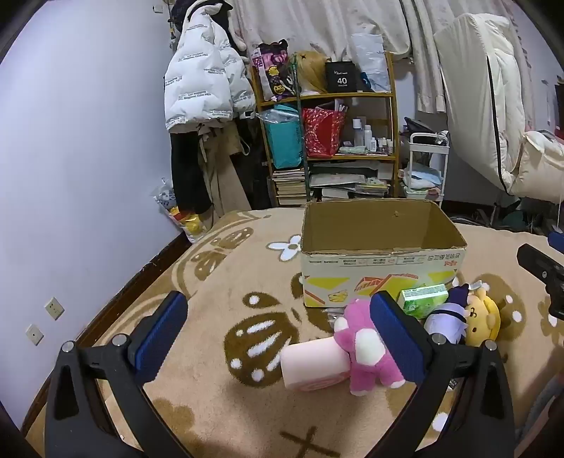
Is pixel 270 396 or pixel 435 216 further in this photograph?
pixel 435 216

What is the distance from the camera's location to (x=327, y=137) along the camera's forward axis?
3.246 ft

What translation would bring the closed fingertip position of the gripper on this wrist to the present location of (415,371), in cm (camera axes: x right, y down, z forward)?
(4.8, 1.5, -7.8)

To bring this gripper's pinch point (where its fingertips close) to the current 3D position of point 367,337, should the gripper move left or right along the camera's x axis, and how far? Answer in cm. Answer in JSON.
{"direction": "right", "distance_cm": 9.1}

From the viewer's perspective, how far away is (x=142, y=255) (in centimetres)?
105.1

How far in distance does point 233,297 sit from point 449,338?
0.339 meters

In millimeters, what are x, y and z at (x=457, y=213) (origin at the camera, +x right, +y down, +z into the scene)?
(1232, -116, 1122)

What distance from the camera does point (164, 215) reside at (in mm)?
1162

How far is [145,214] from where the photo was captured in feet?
3.416

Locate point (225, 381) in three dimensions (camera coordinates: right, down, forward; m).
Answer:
(-0.072, 0.203, 0.233)

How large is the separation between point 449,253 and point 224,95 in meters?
0.915

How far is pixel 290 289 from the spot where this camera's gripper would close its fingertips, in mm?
234

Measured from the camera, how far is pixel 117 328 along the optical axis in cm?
32.3

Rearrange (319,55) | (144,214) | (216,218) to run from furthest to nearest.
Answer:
(216,218), (144,214), (319,55)

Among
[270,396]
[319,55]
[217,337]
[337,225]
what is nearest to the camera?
[270,396]

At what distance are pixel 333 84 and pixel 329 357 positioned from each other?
107.9cm

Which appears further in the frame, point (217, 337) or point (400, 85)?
point (400, 85)

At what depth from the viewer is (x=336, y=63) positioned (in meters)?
0.781

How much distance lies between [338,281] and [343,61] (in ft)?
3.356

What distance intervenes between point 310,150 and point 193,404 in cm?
109.3

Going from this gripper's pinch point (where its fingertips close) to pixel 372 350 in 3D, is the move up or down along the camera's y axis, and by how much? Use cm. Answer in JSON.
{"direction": "down", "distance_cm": 8.5}

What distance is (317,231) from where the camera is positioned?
402 millimetres

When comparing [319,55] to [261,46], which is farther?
[319,55]

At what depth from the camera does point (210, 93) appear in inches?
28.61

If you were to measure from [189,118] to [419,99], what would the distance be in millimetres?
1134

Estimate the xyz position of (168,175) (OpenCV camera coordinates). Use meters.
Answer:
(-0.662, -0.328, 1.153)

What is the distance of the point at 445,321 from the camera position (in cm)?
19.7
